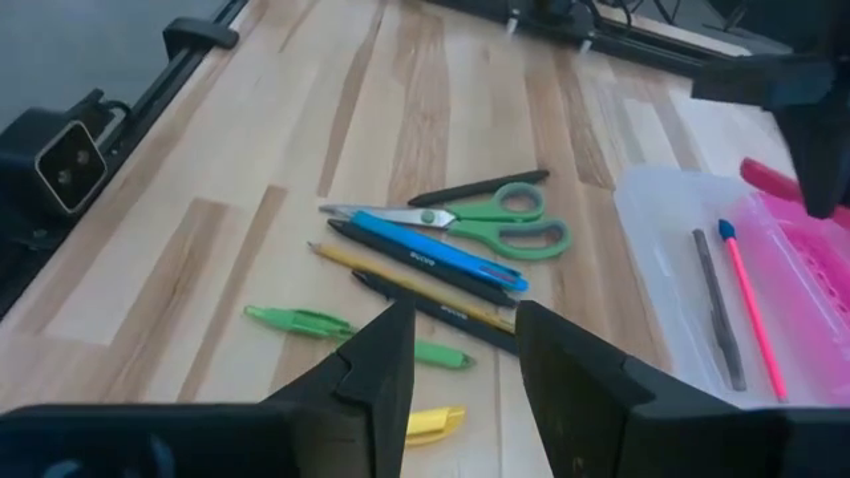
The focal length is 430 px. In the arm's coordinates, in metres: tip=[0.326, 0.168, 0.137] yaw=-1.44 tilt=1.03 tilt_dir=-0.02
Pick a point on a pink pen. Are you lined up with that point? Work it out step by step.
Pink pen: pixel (724, 226)
Spot straight below the gripper: (375, 450)
Offset right in the picture ≈ 0.312 m
Offset up in the picture ≈ 0.205 m
Picture right, in the arm's axes = (cos(yaw), sin(yaw)) = (cos(-1.44), sin(-1.44)) = (0.130, -0.991)
Picture up, in the arm's axes = (-sin(yaw), cos(yaw)) = (0.991, 0.130)
Move = offset right × picture right + offset up × picture up = 0.312 × (0.130, -0.991) + 0.205 × (0.991, 0.130) = (0.244, -0.283) m
Goal = tip + move = (0.326, 0.168) + (0.244, -0.283) = (0.570, -0.115) m
Length of the move = √(0.244² + (-0.283)²) = 0.374 m
Lined up (within 0.02 m)? 0.374 ≥ 0.02, so no
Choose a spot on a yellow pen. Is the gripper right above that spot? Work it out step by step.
Yellow pen: pixel (340, 256)
Spot straight below the gripper: (375, 450)
Offset right in the picture ≈ -0.032 m
Offset up in the picture ≈ 0.118 m
Picture right, in the arm's axes = (cos(yaw), sin(yaw)) = (cos(-1.44), sin(-1.44)) = (0.130, -0.991)
Picture up, in the arm's axes = (-sin(yaw), cos(yaw)) = (0.991, 0.130)
Move = offset right × picture right + offset up × picture up = -0.032 × (0.130, -0.991) + 0.118 × (0.991, 0.130) = (0.113, 0.047) m
Goal = tip + move = (0.326, 0.168) + (0.113, 0.047) = (0.439, 0.215) m
Length of the move = √(0.113² + 0.047²) = 0.122 m
Lined up (within 0.02 m)? 0.122 ≥ 0.02, so no
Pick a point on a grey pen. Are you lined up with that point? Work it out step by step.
Grey pen: pixel (727, 344)
Spot straight below the gripper: (375, 450)
Offset right in the picture ≈ 0.257 m
Offset up in the picture ≈ 0.083 m
Picture right, in the arm's axes = (cos(yaw), sin(yaw)) = (cos(-1.44), sin(-1.44)) = (0.130, -0.991)
Picture up, in the arm's axes = (-sin(yaw), cos(yaw)) = (0.991, 0.130)
Move = offset right × picture right + offset up × picture up = 0.257 × (0.130, -0.991) + 0.083 × (0.991, 0.130) = (0.116, -0.244) m
Goal = tip + move = (0.326, 0.168) + (0.116, -0.244) = (0.442, -0.076) m
Length of the move = √(0.116² + (-0.244)²) = 0.270 m
Lined up (within 0.02 m)? 0.270 ≥ 0.02, so no
